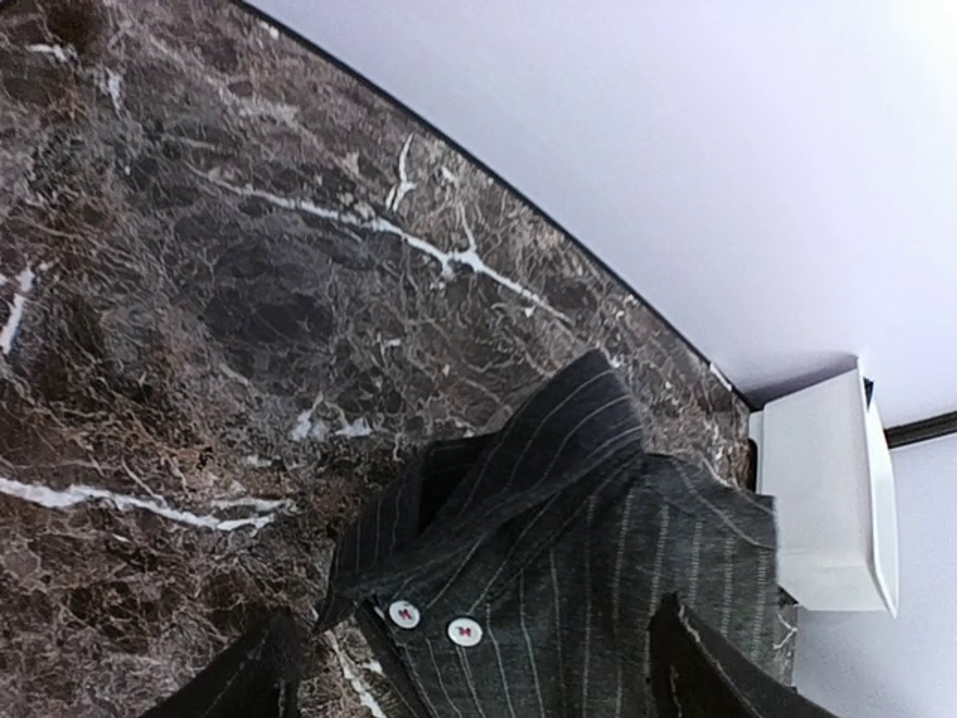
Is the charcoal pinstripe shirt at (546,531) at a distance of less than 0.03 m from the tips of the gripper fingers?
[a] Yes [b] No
[b] No
